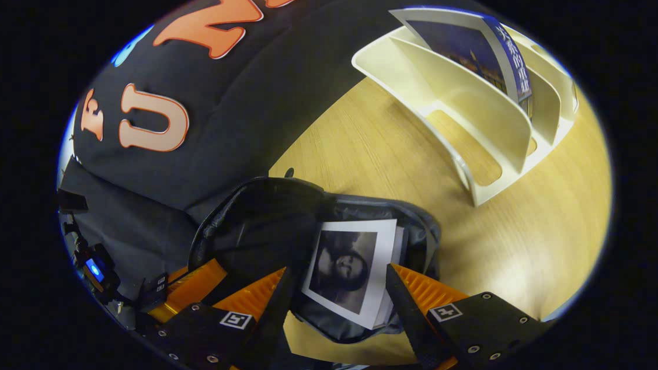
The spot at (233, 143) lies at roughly 594 millimetres from the camera.
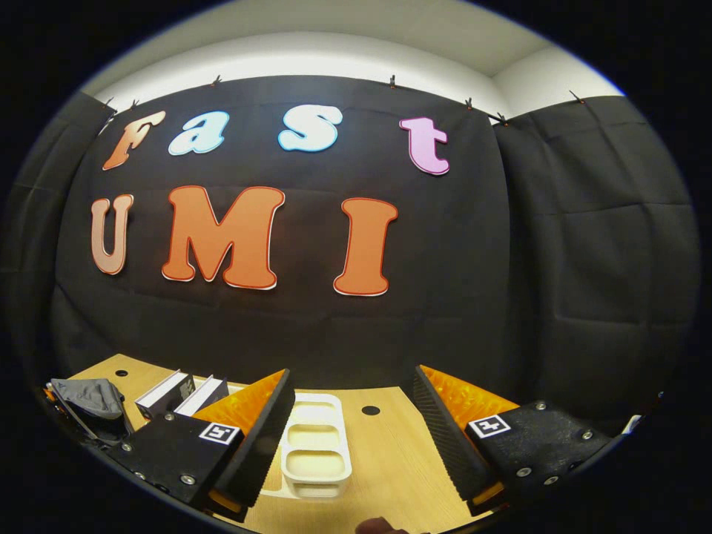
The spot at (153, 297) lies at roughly 558 millimetres from the camera.
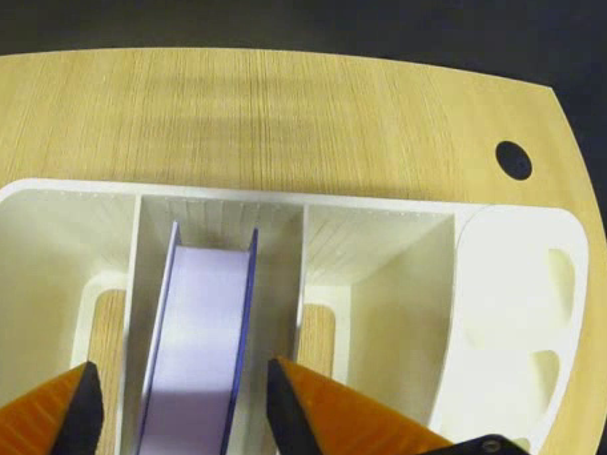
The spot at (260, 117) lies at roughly 437 millimetres from the camera.
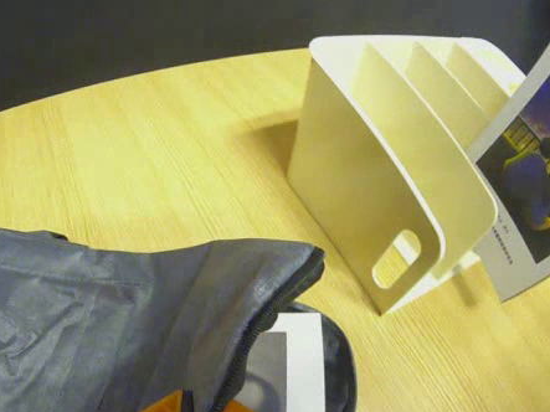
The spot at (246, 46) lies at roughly 616 millimetres from the camera.
